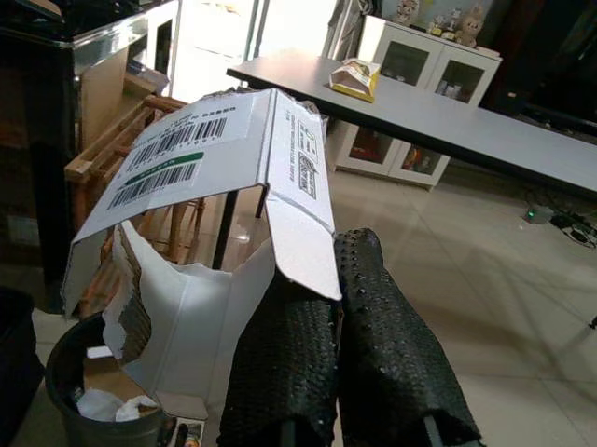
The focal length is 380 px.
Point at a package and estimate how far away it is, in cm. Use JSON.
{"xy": [355, 78], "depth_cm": 78.6}
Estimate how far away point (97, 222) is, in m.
0.097
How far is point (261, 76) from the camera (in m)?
0.734
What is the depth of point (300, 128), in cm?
11.8
